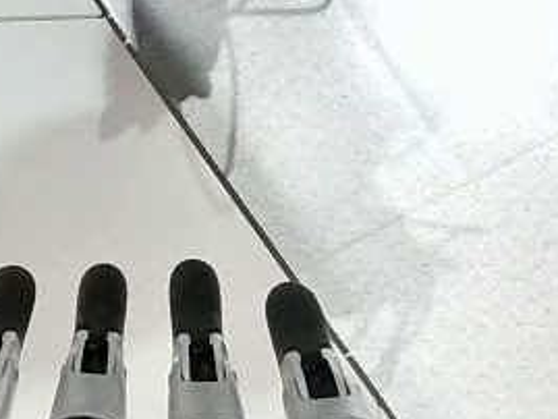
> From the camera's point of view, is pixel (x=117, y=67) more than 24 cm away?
yes
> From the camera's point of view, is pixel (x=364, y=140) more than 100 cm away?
no
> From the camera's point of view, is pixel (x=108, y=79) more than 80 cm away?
no
